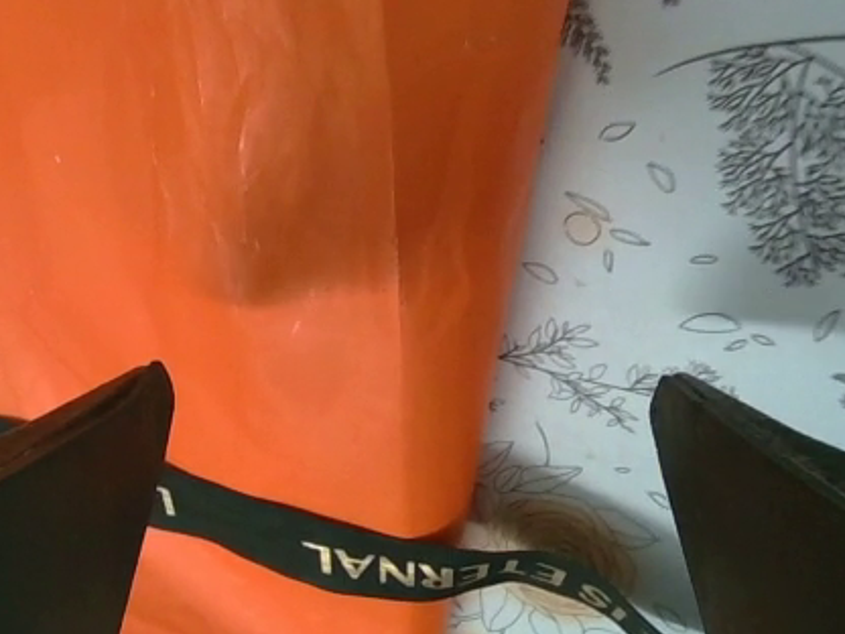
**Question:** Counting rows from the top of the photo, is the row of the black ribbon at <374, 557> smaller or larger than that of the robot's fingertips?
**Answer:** larger

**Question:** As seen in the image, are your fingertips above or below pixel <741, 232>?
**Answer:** below

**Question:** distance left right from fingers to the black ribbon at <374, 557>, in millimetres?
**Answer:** left: 9 millimetres

